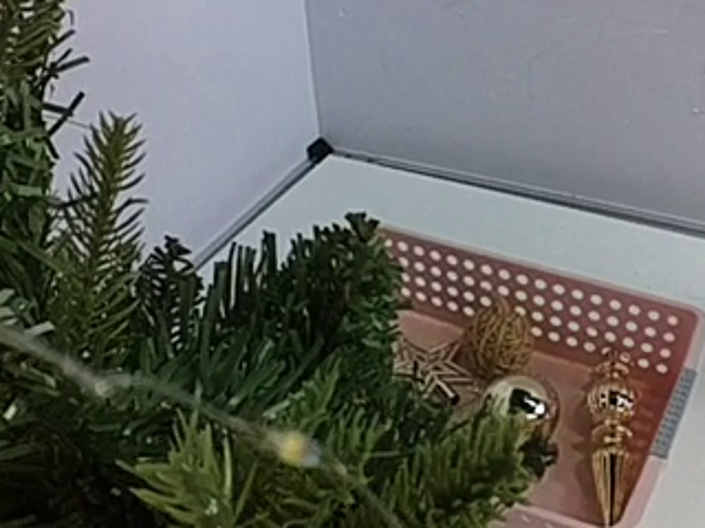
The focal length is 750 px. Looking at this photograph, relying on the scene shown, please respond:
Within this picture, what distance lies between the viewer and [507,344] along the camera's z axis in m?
0.542

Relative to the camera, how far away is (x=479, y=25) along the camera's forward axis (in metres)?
0.735

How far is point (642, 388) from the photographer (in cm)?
52.8

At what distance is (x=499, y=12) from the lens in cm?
71.5

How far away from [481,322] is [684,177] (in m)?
0.320

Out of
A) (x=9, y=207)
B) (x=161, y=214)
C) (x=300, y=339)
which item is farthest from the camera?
(x=161, y=214)

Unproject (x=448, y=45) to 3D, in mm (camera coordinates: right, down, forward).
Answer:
(99, -232, 766)

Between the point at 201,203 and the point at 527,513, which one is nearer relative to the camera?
the point at 527,513

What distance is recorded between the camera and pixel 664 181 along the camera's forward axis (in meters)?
0.731

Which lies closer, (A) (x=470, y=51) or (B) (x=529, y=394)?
(B) (x=529, y=394)

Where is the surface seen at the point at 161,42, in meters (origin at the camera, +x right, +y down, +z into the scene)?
(-0.179, -0.199, 0.657)

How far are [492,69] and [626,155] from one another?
6.60 inches

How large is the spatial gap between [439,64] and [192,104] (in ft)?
0.878

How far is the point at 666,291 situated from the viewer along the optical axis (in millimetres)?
630

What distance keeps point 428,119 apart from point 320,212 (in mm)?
165

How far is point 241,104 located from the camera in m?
0.784

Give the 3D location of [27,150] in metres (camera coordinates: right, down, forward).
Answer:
(-0.064, -0.021, 0.137)

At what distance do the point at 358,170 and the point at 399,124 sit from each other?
7.3cm

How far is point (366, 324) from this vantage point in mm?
192

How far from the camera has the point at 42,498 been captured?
15.1 centimetres

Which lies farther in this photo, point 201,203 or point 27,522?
point 201,203

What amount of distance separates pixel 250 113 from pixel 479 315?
0.376 metres

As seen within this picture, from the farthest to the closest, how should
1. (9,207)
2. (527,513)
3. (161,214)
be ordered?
(161,214) → (527,513) → (9,207)
